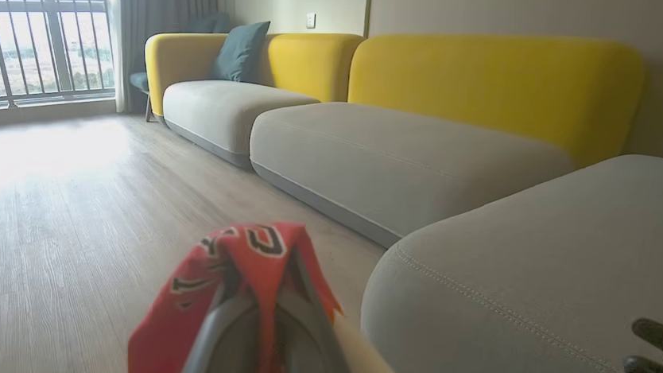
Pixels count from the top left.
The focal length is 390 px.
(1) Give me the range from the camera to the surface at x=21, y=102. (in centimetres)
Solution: 285.1cm
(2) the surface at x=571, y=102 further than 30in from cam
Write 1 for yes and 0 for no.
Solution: 1
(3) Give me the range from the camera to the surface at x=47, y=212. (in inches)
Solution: 55.8in
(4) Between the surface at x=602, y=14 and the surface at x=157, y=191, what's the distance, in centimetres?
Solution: 185.4cm
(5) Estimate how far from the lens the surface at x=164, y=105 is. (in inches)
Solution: 101.8in
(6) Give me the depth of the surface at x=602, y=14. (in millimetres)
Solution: 1489mm
